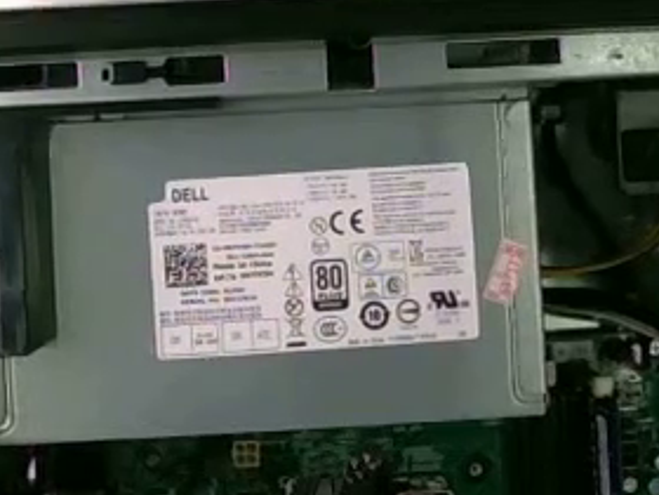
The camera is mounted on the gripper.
How much depth separates pixel <130, 71> from pixel <74, 477>? Answer in centimeters. Roughly is fine.
Answer: 10
Compute the depth of pixel <64, 100> in camera coordinates. Answer in centimeters. Roughly is fine.
Answer: 21
Check which of pixel <591, 491> and pixel <636, 149> is farther from the camera.
Answer: pixel <591, 491>
Range to pixel <10, 133>? Answer in centimeters. Roughly is fine.
Answer: 21
How much is the distance from pixel <130, 71> to pixel <74, 477>? Answer in centimeters. Roughly is fine.
Answer: 16
Estimate how far from the lens pixel <380, 187> is. Answer in centimeters. Roughly is fine.
Answer: 22
how far away is pixel <64, 100> from pixel <591, 491>
Answer in centimeters. Roughly is fine.
Answer: 26
